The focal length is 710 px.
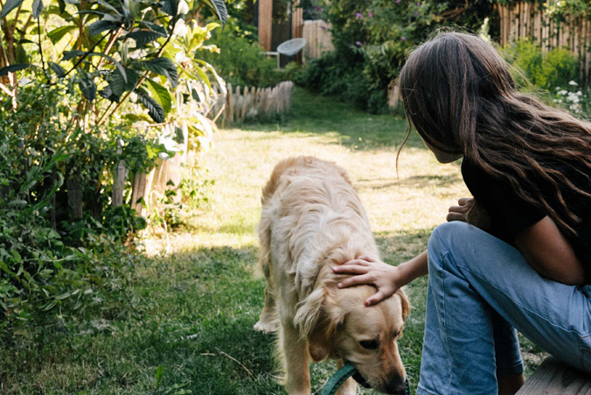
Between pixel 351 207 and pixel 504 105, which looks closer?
pixel 504 105

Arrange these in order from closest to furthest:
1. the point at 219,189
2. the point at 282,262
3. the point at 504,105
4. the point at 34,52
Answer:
the point at 504,105 < the point at 282,262 < the point at 34,52 < the point at 219,189

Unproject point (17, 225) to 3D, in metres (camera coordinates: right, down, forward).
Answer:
(-1.29, 0.13, 3.40)

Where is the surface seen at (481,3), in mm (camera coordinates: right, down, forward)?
(3459, -3595, 12797)

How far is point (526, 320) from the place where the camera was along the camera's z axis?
1.89m

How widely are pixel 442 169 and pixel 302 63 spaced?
10.7 metres

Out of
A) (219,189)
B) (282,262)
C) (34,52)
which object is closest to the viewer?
(282,262)

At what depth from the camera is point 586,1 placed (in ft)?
32.3

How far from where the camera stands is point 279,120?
12.4 metres

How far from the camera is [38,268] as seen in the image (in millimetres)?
3450

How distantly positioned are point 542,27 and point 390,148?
394 cm

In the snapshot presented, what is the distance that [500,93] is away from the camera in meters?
1.91

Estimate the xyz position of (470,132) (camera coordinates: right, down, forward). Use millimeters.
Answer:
(462, -171, 1829)

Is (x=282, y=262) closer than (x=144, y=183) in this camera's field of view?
Yes

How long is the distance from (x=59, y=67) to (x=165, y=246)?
1.57 metres

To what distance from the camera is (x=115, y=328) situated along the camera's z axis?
3.65 m

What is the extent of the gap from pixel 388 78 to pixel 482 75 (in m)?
12.2

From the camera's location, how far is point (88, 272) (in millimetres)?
3725

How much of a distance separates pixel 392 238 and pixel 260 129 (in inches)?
252

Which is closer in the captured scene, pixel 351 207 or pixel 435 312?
pixel 435 312

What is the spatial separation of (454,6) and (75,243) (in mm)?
10393

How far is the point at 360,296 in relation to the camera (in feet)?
8.23

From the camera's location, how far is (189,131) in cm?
572
